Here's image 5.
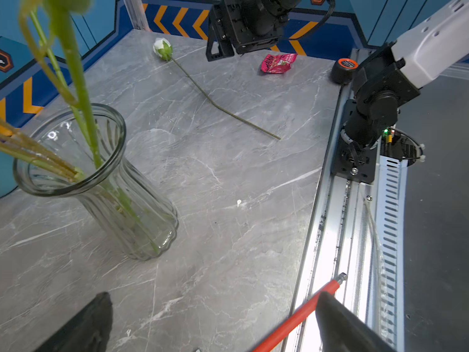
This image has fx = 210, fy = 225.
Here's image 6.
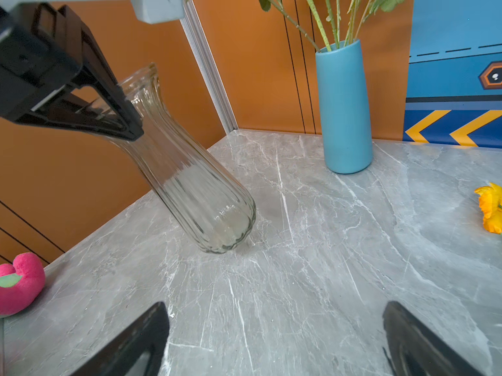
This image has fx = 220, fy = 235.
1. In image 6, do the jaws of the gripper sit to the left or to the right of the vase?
Left
